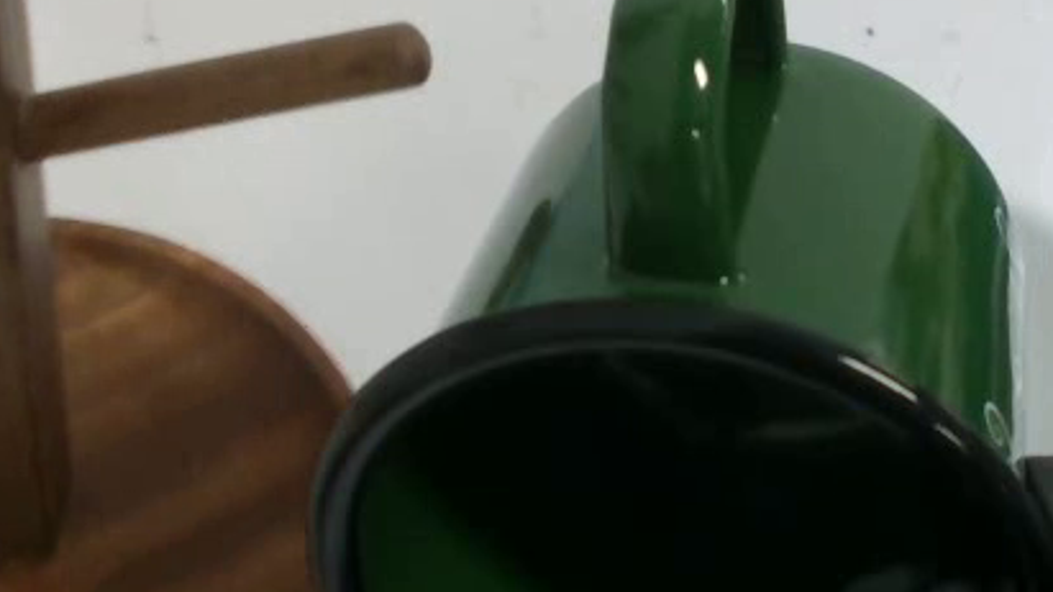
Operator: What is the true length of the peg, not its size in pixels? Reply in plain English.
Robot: From one end to the other, the peg is roughly 6.2 cm.
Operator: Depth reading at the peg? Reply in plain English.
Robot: The distance between the lens and the peg is 23.1 cm.
